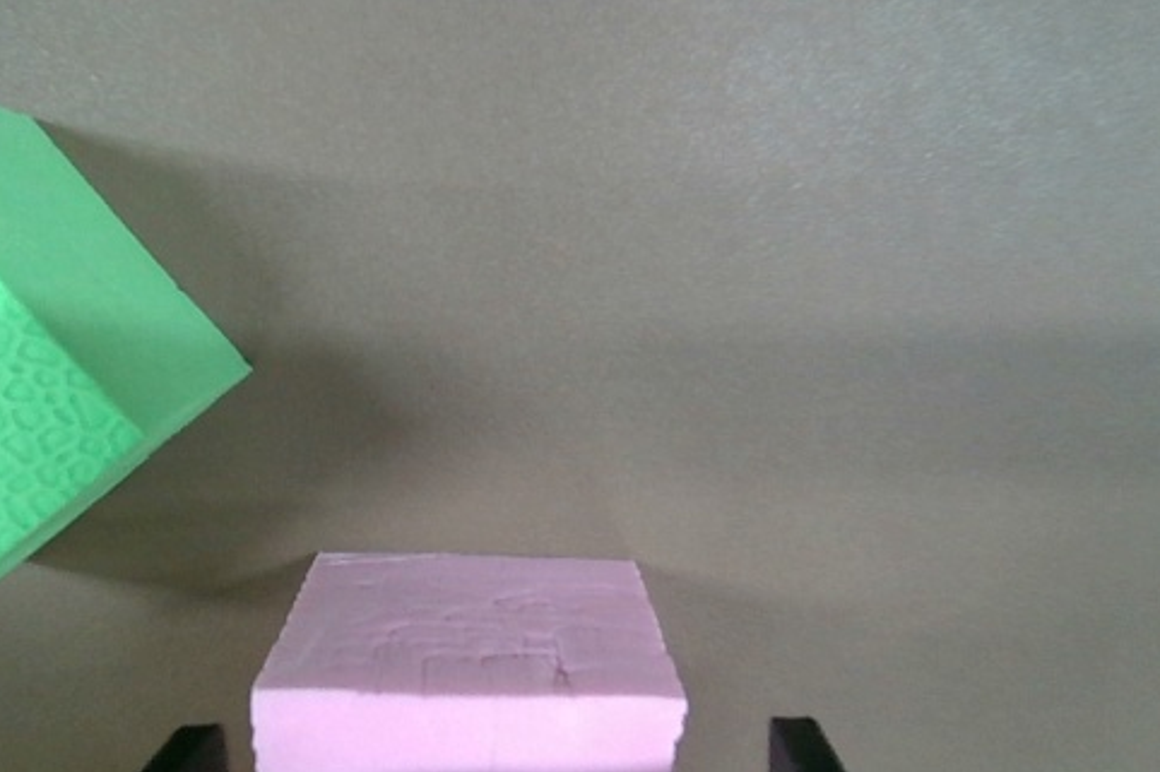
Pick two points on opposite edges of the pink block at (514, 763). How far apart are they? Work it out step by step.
Physical size ≈ 5.6 cm
Edge pixels: (258, 763), (670, 763)
Size in pixels = 670 - 258 = 412 px
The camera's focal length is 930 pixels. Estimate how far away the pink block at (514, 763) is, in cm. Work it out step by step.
Depth = focal length · physical size / size in pixels = 930 · 5.6 / 412 = 12.6 cm
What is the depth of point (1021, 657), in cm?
19.9
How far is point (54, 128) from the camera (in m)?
0.165
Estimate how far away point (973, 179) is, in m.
0.181
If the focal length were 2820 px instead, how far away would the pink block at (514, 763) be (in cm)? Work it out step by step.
Depth = focal length · physical size / size in pixels = 2820 · 5.6 / 412 = 38.3 cm
